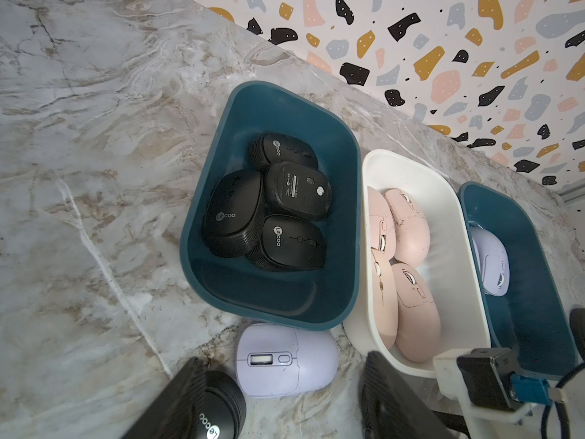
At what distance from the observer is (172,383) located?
77 mm

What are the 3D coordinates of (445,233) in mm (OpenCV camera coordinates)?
(212, 19, 354)

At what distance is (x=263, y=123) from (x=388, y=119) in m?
0.283

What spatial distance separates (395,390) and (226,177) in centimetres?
24.3

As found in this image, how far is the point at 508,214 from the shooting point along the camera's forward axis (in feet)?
1.397

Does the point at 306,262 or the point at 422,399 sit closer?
the point at 306,262

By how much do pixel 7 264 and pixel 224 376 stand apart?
19.6 cm

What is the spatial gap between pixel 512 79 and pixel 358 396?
1.889 ft

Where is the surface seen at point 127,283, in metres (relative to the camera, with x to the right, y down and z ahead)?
(-0.150, 0.054, 0.215)

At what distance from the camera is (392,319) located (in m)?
0.280

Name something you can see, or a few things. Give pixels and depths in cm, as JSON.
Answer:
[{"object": "blue box", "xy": [340, 183], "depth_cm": 32.0}]

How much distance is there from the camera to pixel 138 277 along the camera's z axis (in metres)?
0.220

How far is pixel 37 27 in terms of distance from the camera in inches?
10.70

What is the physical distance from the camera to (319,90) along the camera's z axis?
0.434 meters

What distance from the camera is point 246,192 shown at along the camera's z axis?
248mm

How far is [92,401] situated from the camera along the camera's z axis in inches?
6.94

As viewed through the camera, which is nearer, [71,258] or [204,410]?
[204,410]

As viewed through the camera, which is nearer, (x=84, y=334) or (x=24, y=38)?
(x=84, y=334)
